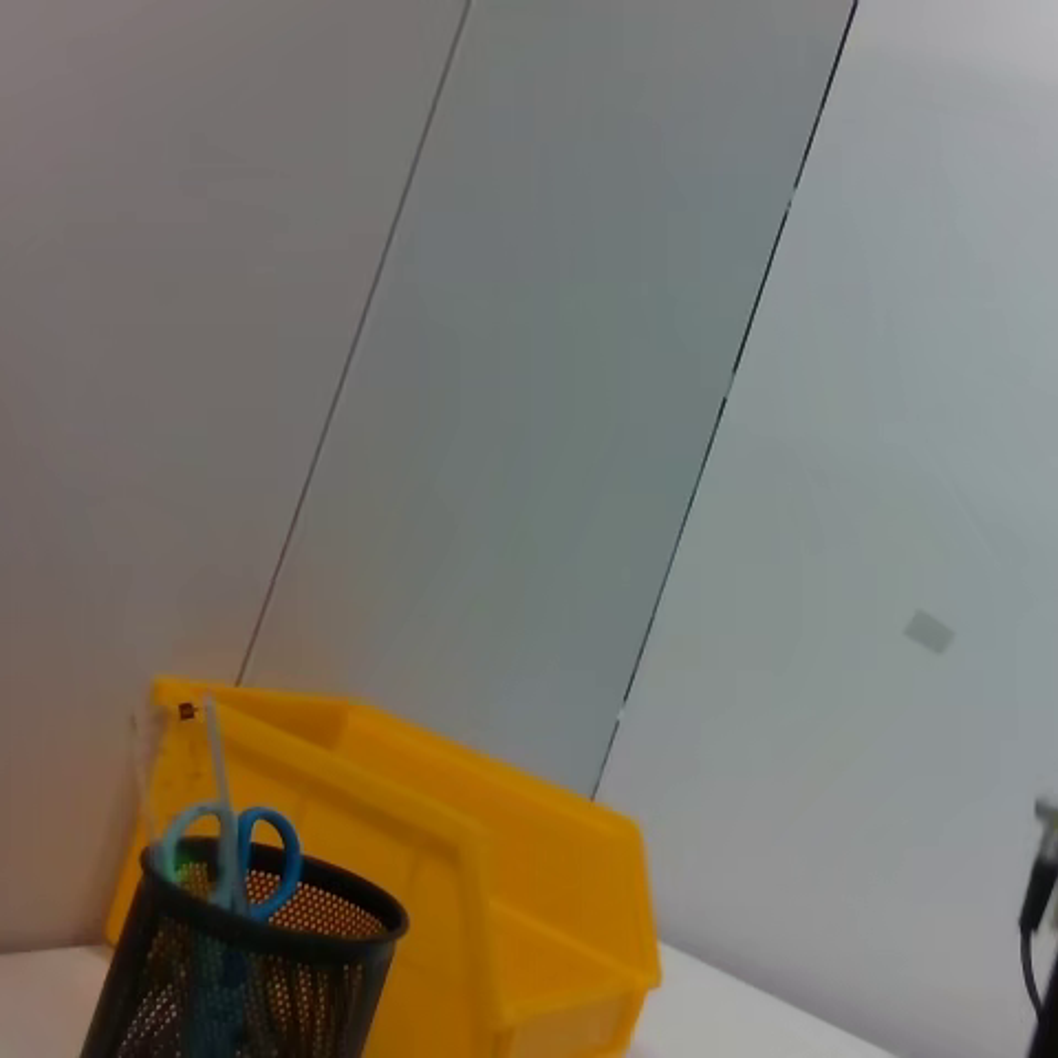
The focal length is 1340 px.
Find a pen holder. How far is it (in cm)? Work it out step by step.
Position in the image: (236, 959)
Endpoints: (119, 942), (380, 993)
Apparent size = √((380 − 119)² + (993 − 942)²) = 266 px
Real size ≈ 7.6 cm
Depth = focal length × real size / apparent size = 1340 × 7.6 / 266 = 38.3 cm
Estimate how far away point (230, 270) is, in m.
0.576
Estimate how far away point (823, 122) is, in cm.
100.6
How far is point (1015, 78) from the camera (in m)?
0.951
